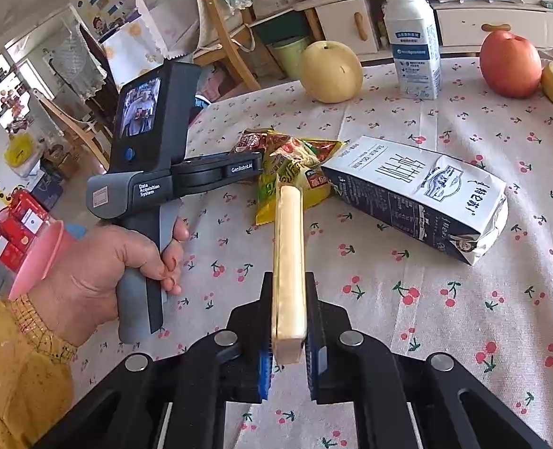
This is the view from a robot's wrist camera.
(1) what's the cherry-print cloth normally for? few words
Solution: covering and protecting a table
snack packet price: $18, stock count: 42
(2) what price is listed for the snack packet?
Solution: The snack packet is listed at $18.
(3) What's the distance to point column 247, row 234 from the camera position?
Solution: 25.9 cm
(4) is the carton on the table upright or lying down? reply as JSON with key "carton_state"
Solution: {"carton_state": "lying down"}
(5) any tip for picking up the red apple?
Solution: Grip it gently around its sides so it doesn't bruise or roll away.
